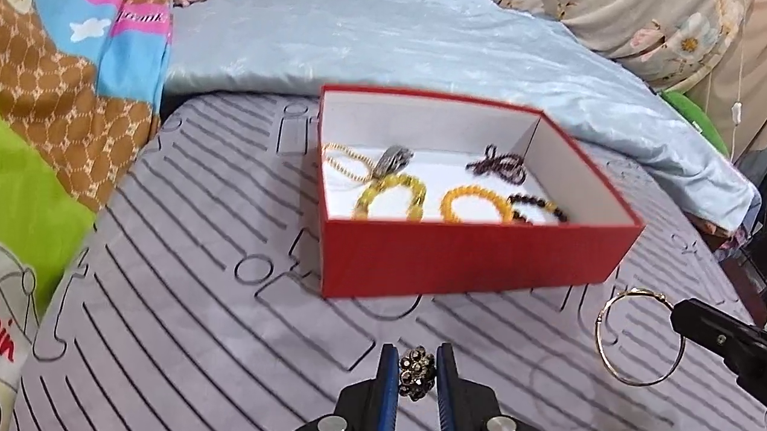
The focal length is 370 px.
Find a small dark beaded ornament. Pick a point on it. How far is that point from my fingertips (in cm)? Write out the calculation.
Where the fingertips would meet: pixel (415, 354), depth: about 13.1 cm
Small dark beaded ornament: pixel (417, 373), depth: about 12.4 cm
Ahead = object depth - fingertip depth = 12.4 - 13.1 = -0.7 cm
Right of the fingertips: about 0.1 cm
Down from the fingertips: about 0.5 cm
Distance = sqrt(ahead^2 + right^2 + down^2) = sqrt((-0.7)^2 + 0.1^2 + 0.5^2) = 0.9 cm
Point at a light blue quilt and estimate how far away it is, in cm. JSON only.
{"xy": [416, 41], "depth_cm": 54.7}
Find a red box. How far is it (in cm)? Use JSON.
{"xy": [477, 252], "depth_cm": 21.6}
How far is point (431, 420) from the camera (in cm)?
18.6
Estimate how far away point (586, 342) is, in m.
0.242
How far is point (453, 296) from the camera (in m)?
0.246
